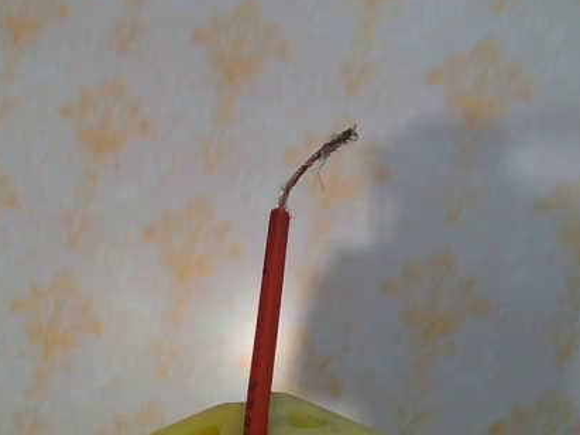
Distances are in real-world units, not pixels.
The segment joining the spot at pixel [463, 7] and the spot at pixel [566, 54] has a length of 6.3cm.
From the viewpoint of this photo, the spot at pixel [264, 154] is 32.7cm away.
In this image, the depth of the spot at pixel [325, 393] is roughly 31.1cm.
The direct distance between the spot at pixel [469, 3] and the spot at pixel [266, 175] works out to 15.4cm.
